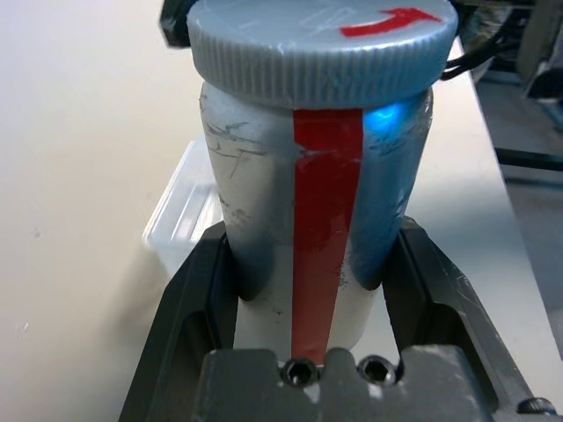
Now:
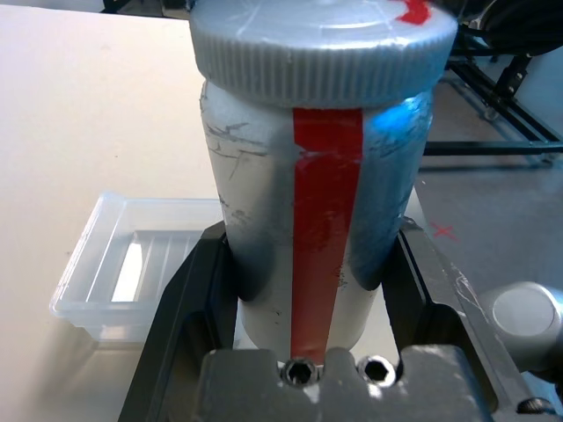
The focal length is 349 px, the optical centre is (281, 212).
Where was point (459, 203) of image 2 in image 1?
[519, 218]
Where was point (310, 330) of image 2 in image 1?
on the gripper
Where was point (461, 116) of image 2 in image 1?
[535, 126]
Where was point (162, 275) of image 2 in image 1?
hidden
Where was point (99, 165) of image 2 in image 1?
[180, 120]
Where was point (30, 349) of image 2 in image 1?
[111, 278]
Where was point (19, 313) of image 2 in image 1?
[103, 244]
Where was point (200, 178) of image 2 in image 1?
hidden
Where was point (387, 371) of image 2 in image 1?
on the gripper
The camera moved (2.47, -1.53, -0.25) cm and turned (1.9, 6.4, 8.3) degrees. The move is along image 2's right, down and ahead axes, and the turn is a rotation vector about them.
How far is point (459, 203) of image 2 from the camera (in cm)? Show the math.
Match in image 1: (519, 218)
Lens distortion: small
With the camera's turn undone = (519, 218) rotated by (-1.9, -6.4, -8.3) degrees = (465, 199)
Parallax in x = 465 - 459 = 6 px, too small to triangulate
Depth ≈ 135.0 cm
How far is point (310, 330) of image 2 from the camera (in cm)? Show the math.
Match in image 1: it moves with the camera, so can't triangulate
Depth ≈ 10.7 cm
